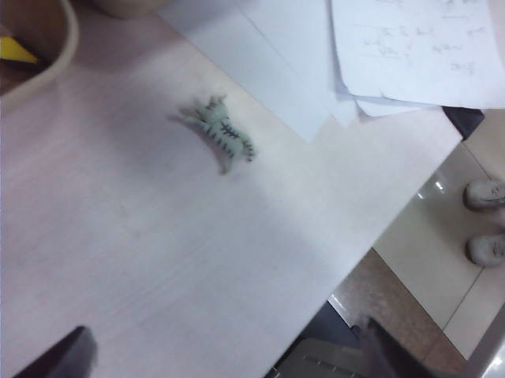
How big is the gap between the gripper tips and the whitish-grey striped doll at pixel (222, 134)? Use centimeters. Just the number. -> 19.0
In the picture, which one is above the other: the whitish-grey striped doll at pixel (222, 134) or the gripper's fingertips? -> the whitish-grey striped doll at pixel (222, 134)
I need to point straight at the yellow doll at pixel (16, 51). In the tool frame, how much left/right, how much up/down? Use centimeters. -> 14.5 to the left, 4.7 up
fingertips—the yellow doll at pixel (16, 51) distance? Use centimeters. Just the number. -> 23.0
